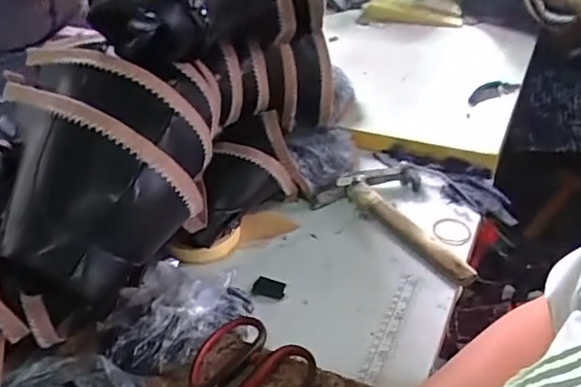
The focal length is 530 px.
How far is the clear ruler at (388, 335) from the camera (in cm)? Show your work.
Edge pixels: (407, 274), (365, 381)
Real span ≈ 11.3 cm
Span in the image = √((407 - 365)² + (381 - 274)²) = 115 px
Depth = focal length · real span / span in the image = 530 · 11.3 / 115 = 52.1 cm
